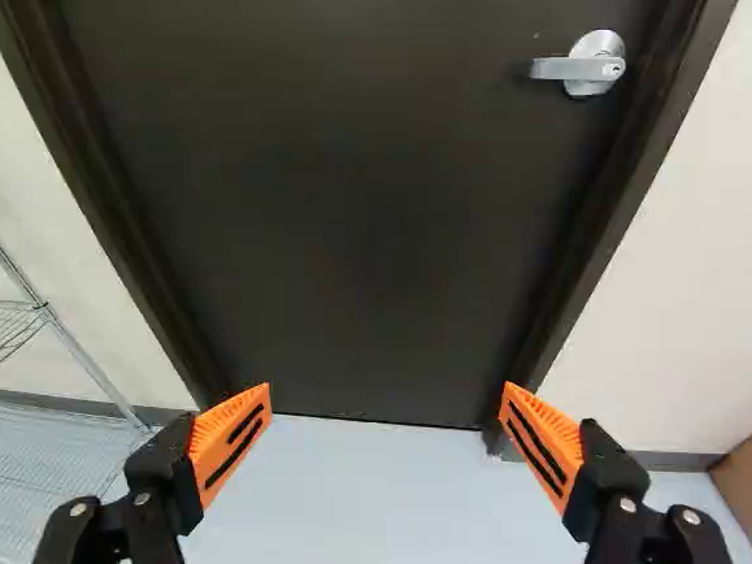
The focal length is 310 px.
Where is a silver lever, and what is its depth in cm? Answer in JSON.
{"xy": [592, 66], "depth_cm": 39.8}
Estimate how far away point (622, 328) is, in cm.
69.9
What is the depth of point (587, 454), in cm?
11.7
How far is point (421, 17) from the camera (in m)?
0.43
